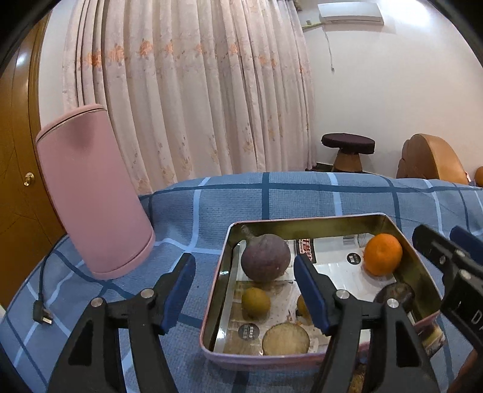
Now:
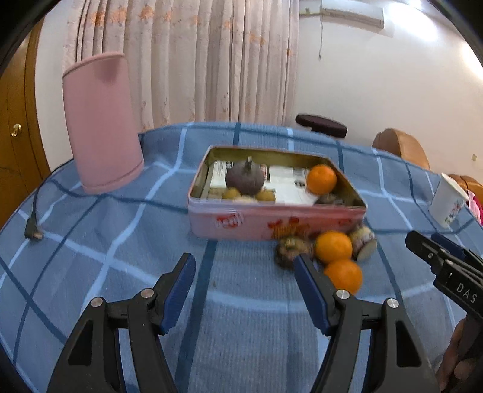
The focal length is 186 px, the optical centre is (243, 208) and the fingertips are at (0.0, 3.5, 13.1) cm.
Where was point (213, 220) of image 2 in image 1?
[238, 364]
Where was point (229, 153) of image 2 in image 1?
[258, 227]
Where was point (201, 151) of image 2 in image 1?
[222, 221]
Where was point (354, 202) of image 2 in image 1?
[423, 288]
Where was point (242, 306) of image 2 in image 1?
out of view
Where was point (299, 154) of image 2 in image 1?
[351, 216]
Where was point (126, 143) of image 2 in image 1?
[123, 222]
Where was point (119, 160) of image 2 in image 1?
[119, 243]
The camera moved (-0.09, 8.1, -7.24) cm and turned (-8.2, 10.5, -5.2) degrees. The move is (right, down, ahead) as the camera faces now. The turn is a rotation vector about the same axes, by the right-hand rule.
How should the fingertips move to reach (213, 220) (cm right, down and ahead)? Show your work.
Same point in image 1: (238, 364)
Lens distortion: too large to triangulate
Depth by eye ≈ 17.8 cm
Right of the camera = (x − centre x) × depth / focal length = (213 − 243) × 17.8 / 186 = -2.9 cm
Down from the camera = (y − centre y) × depth / focal length = (220 − 208) × 17.8 / 186 = 1.1 cm
From the fingertips = (right, down, depth) − fingertips = (-2.9, 1.1, 17.8) − (0.0, 3.5, 13.1) = (-2.9, -2.4, 4.7) cm
Between the fingers? no
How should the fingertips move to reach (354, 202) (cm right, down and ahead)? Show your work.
Same point in image 1: (423, 288)
Lens distortion: too large to triangulate
Depth by eye ≈ 20.4 cm
Right of the camera ≈ 14.0 cm
Down from the camera ≈ -0.7 cm
From the fingertips = (right, down, depth) − fingertips = (14.0, -0.7, 20.4) − (0.0, 3.5, 13.1) = (14.0, -4.2, 7.3) cm
Between the fingers? no
